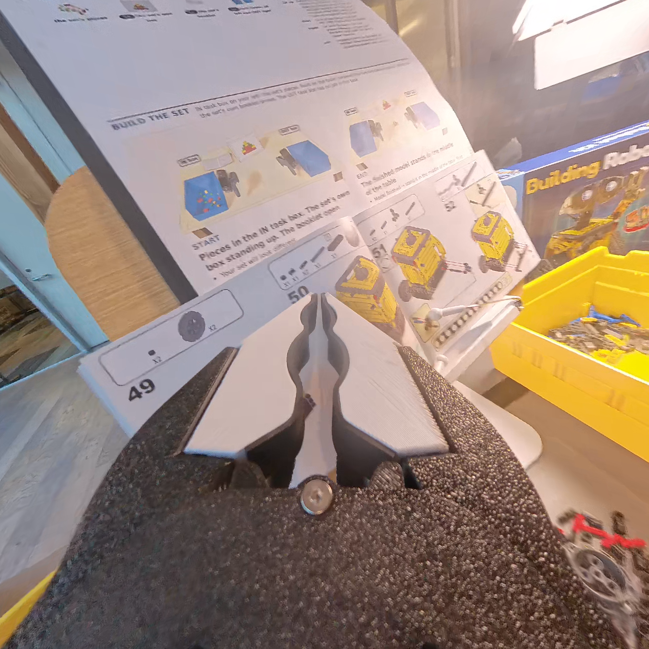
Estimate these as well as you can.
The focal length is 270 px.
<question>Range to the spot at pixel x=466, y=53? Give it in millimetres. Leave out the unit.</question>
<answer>373</answer>
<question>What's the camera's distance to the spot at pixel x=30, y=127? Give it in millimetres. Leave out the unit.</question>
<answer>2418</answer>
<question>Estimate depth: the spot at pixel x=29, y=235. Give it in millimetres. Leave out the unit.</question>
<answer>2665</answer>
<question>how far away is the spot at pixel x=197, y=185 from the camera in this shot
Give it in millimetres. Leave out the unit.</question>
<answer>168</answer>
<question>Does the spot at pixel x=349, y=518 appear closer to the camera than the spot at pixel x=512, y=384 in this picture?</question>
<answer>yes</answer>
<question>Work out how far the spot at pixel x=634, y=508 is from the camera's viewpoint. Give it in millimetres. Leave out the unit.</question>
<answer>231</answer>
